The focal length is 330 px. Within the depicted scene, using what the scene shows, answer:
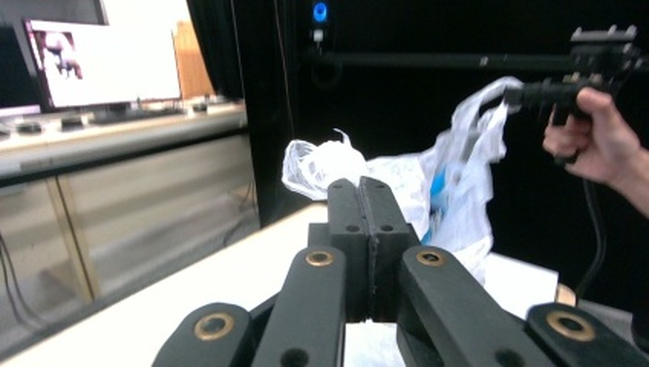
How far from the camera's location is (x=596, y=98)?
369mm

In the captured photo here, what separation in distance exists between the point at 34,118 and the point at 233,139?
0.940 metres

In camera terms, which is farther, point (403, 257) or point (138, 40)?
point (138, 40)

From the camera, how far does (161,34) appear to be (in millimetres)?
1751

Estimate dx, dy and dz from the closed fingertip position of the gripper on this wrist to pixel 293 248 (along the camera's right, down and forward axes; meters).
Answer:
(-0.074, 0.125, 0.564)

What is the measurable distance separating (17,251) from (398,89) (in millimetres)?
1637

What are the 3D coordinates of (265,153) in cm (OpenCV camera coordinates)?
(-30.1, -15.3, 169.3)

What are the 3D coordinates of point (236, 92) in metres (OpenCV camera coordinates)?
(-0.588, -0.607, 2.208)

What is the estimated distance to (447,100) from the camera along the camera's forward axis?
141.0 cm

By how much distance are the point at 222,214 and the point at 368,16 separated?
1.532 metres

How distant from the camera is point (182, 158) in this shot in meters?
1.752

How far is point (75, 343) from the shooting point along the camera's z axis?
467mm

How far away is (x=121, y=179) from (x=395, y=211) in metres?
1.689

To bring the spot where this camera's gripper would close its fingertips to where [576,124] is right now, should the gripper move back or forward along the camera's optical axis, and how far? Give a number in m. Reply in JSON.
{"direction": "forward", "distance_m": 0.296}

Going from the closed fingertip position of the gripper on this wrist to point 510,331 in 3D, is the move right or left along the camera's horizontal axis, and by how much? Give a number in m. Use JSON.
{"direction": "right", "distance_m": 0.018}

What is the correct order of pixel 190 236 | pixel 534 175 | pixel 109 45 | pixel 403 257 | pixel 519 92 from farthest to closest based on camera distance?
pixel 190 236
pixel 109 45
pixel 534 175
pixel 519 92
pixel 403 257

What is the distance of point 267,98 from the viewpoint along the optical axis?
63.15 inches

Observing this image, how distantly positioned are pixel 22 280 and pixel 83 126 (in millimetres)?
670

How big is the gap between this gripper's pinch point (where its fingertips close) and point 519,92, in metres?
0.378

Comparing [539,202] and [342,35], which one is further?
[342,35]

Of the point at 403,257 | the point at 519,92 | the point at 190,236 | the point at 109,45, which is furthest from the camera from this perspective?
the point at 190,236

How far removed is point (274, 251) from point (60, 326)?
1.272 m

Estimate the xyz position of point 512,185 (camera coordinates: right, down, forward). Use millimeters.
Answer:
(766, 9, 1354)

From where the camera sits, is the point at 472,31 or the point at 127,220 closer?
the point at 472,31

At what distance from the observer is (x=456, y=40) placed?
1.337 m

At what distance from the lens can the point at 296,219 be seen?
2.624 feet

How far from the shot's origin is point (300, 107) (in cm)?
181.1
